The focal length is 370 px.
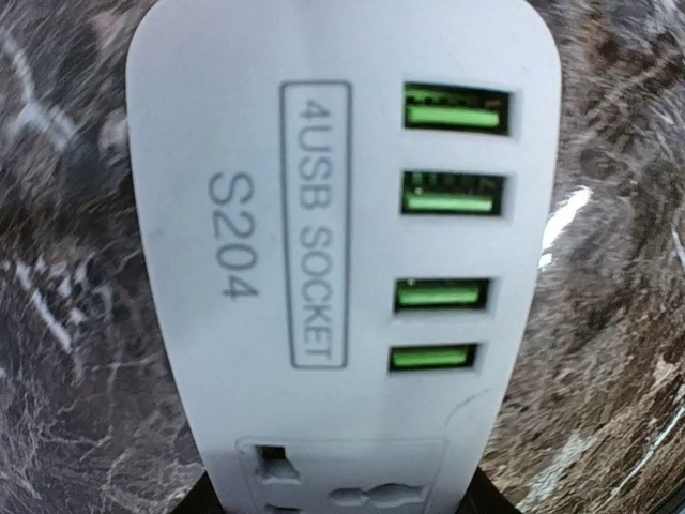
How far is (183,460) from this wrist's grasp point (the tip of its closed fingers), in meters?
0.069

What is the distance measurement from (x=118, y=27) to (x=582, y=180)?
0.150 metres

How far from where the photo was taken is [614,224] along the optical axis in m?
0.095

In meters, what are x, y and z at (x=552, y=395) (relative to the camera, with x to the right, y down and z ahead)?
(0.079, 0.049, 0.110)

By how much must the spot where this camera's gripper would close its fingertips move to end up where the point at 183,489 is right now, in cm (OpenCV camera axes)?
(-6.4, 4.1, 3.0)

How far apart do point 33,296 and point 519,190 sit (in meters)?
0.149

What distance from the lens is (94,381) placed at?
4.36 inches

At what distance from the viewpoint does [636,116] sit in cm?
8.7

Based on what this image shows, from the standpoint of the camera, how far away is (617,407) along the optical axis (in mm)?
112

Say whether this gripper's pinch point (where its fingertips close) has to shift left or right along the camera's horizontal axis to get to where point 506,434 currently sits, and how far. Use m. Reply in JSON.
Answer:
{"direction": "right", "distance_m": 0.061}

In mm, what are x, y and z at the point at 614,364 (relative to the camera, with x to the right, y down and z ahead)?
(107, 40, 107)

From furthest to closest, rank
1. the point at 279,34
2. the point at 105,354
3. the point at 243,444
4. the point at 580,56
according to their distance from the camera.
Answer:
1. the point at 105,354
2. the point at 580,56
3. the point at 243,444
4. the point at 279,34

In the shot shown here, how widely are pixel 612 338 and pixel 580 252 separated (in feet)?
0.130

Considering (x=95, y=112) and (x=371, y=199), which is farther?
(x=95, y=112)

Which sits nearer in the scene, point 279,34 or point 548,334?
point 279,34

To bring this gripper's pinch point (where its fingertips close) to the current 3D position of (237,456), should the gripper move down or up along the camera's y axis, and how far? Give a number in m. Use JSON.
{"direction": "up", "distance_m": 0.021}

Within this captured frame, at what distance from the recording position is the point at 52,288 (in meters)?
0.103

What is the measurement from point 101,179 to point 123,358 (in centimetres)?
5.9

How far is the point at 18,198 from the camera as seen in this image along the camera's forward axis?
0.096 metres

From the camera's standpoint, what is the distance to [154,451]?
117 millimetres

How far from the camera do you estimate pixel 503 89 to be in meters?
0.033

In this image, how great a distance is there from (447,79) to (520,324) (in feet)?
0.103

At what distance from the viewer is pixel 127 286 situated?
4.02 inches

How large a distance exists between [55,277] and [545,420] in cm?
18.4

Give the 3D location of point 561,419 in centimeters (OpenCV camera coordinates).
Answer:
(8.7, 6.1, 11.2)

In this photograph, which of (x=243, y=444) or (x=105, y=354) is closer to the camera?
(x=243, y=444)

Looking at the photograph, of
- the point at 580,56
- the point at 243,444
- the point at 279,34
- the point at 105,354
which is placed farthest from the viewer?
the point at 105,354
